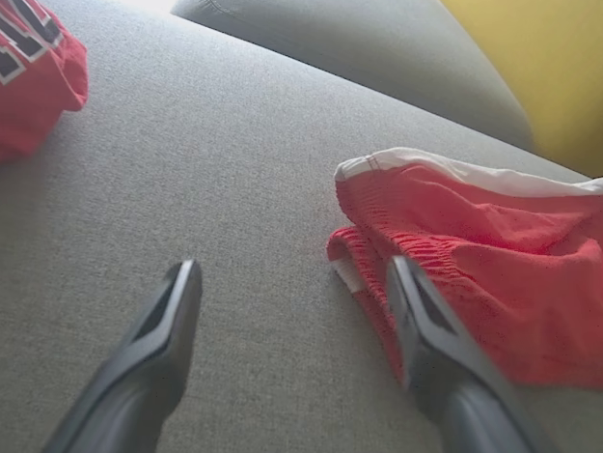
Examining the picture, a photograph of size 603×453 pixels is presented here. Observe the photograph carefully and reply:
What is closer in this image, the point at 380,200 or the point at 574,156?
the point at 380,200

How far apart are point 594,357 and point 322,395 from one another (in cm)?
13.1

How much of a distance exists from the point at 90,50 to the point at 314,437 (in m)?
0.256

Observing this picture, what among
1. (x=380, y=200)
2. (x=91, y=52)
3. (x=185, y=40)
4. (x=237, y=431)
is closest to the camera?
(x=237, y=431)

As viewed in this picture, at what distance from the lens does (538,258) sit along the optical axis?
207mm

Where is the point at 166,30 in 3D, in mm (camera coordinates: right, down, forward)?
(-102, -148, 345)

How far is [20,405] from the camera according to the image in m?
0.147

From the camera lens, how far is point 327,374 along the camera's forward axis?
0.649 ft

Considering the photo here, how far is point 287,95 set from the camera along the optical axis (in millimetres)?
343

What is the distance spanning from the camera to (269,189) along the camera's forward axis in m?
0.257

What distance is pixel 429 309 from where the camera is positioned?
0.087m

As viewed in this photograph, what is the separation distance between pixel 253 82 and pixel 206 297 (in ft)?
0.631

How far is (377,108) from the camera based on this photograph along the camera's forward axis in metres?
0.393

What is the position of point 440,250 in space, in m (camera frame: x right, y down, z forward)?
(0.057, 0.010, 0.199)

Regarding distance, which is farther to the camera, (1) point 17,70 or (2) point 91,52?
(2) point 91,52

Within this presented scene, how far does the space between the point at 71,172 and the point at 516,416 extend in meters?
0.203

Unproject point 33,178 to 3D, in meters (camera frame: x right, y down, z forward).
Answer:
(-0.117, -0.021, 0.200)

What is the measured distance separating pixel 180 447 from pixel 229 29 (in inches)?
20.07

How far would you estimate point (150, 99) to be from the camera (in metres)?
0.272

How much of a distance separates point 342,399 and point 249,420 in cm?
4.0

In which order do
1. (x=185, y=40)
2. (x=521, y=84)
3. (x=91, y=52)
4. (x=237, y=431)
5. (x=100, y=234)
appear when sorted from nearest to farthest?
(x=237, y=431) → (x=100, y=234) → (x=91, y=52) → (x=185, y=40) → (x=521, y=84)

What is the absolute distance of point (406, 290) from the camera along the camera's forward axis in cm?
9.3

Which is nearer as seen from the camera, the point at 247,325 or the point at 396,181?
the point at 247,325
